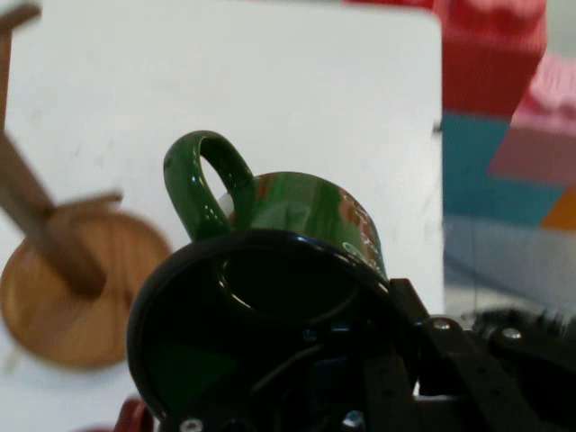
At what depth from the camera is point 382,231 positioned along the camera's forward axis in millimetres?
506

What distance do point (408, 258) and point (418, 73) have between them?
24.3 centimetres

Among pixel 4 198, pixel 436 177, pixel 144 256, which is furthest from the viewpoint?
pixel 436 177

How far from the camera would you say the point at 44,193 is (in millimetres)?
353

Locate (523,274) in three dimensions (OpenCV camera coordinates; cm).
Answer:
(48.2, 12.2, 112.9)

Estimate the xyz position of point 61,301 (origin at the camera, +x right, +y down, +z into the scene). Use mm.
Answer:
(-188, 72, 454)

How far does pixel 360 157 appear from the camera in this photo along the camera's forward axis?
555 millimetres

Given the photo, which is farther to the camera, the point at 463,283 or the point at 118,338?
the point at 463,283

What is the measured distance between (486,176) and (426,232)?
1.931 ft

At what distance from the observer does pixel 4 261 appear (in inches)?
19.28

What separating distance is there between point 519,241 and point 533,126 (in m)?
0.345

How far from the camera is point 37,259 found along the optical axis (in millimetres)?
468

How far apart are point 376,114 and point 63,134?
32.9 centimetres

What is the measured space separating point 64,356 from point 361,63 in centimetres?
43.6

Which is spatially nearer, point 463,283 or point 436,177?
point 436,177

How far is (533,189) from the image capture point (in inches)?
40.95

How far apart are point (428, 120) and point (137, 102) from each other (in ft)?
1.032

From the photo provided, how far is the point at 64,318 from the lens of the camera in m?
0.447

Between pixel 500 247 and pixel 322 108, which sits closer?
pixel 322 108

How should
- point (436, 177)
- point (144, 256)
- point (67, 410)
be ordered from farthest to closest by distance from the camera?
1. point (436, 177)
2. point (144, 256)
3. point (67, 410)

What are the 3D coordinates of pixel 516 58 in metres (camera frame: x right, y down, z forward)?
(0.329, -0.228, 0.795)

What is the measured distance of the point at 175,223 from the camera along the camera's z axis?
50.9 cm

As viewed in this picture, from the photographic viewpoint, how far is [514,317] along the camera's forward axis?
888 mm
